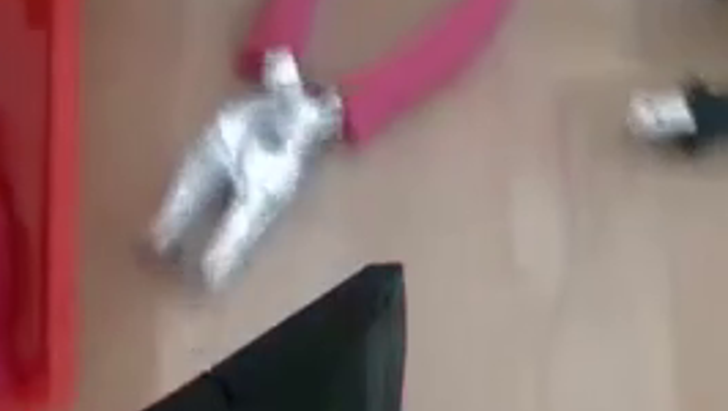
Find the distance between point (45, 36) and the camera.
roughly 0.246 m
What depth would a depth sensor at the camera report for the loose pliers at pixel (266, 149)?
roughly 0.231 m
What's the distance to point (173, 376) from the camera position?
roughly 0.229 m
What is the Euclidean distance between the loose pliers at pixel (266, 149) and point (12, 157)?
roughly 0.063 m
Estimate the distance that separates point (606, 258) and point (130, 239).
roughly 0.130 m
